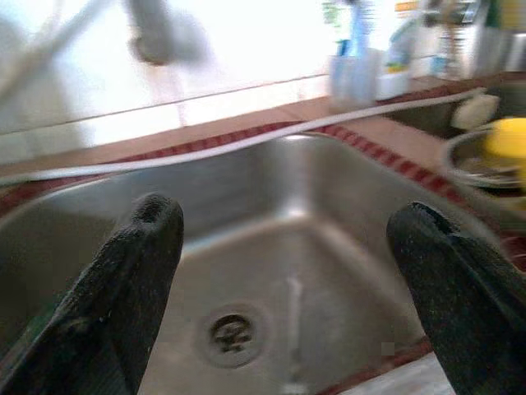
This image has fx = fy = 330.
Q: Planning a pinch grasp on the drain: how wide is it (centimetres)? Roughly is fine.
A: 7 centimeters, roughly.
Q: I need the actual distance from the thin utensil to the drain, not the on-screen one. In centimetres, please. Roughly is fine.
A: That's roughly 7 centimeters.
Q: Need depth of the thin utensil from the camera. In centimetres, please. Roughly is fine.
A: Around 37 centimeters.
